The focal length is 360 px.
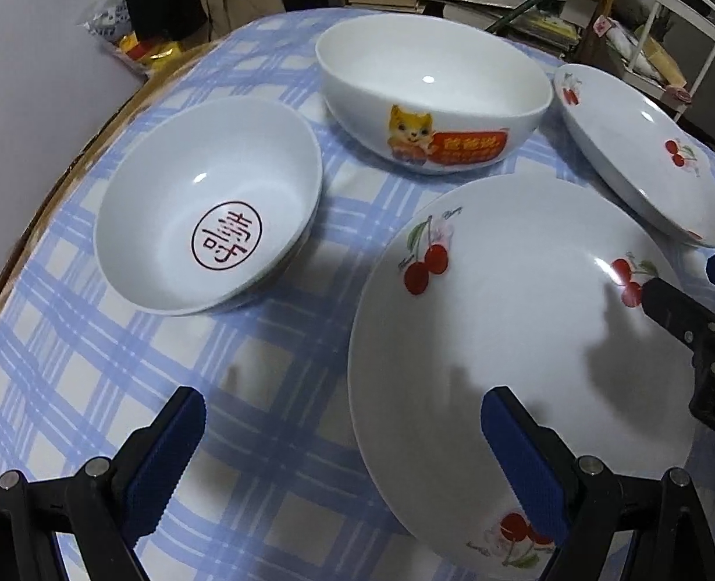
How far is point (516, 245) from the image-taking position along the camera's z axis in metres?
0.176

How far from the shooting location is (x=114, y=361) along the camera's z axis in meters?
0.159

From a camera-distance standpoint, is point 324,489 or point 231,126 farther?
point 231,126

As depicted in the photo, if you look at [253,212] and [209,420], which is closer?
[209,420]

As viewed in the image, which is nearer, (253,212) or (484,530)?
(484,530)

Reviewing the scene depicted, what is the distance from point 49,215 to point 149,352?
0.666 ft

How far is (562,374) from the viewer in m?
0.150

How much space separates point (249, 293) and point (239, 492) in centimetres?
8.8

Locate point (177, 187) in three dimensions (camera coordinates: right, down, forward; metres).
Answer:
(-0.097, -0.056, 0.172)

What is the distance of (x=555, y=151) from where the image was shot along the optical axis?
0.209m

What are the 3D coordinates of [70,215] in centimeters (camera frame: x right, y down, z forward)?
(-22.9, -6.0, 21.5)

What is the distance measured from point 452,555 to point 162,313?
142mm

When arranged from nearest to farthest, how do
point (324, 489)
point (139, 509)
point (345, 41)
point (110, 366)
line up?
point (139, 509), point (324, 489), point (110, 366), point (345, 41)

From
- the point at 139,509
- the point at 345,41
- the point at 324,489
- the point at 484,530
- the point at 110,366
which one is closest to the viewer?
the point at 139,509

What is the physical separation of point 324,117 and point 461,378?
0.180m

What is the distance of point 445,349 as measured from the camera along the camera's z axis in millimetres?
158

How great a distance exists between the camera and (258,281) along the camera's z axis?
0.406 feet

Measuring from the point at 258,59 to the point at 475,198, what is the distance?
0.798ft

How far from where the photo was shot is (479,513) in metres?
0.122

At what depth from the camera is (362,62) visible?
194 millimetres

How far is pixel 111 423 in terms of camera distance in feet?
0.476

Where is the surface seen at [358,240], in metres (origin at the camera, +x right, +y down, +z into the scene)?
(0.000, -0.025, 0.177)

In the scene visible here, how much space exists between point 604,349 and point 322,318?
145mm
